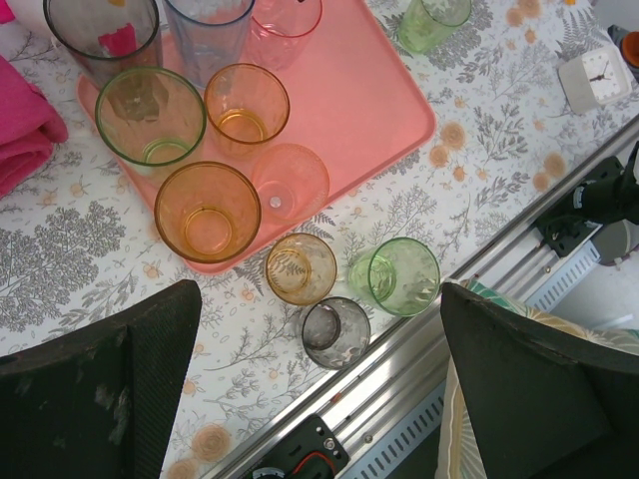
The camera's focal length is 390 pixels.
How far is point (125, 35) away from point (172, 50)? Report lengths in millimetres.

About 61mm apart.

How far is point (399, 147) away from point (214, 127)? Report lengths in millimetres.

About 260mm apart.

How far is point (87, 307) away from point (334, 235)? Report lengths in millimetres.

About 287mm apart.

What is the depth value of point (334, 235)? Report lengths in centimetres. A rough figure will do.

Its depth is about 49cm.

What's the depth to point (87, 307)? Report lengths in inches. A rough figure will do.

It's 16in away.

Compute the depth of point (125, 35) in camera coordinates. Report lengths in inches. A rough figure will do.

About 16in from the camera.

